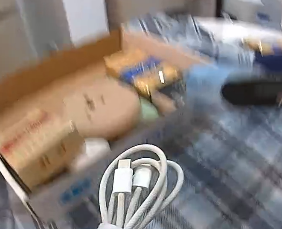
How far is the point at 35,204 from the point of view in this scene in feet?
0.533

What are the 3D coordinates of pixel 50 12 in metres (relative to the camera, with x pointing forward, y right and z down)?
(1.244, -0.445, -0.550)

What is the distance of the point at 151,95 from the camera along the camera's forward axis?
0.927 feet

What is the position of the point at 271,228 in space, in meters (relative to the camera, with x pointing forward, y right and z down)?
(0.174, 0.106, 0.083)

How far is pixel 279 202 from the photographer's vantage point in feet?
0.630

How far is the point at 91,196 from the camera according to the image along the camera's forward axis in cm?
20.5

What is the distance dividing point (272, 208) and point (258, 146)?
0.071 meters

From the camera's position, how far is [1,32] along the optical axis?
2.882 feet

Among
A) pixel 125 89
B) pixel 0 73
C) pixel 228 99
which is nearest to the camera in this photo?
pixel 228 99

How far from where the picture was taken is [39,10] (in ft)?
4.248

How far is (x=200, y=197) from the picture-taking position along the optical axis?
202 millimetres

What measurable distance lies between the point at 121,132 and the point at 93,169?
0.054 metres

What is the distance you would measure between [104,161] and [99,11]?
1259 mm

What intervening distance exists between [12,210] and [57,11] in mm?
1214

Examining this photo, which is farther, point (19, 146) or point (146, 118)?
point (146, 118)

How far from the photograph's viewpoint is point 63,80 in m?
0.341
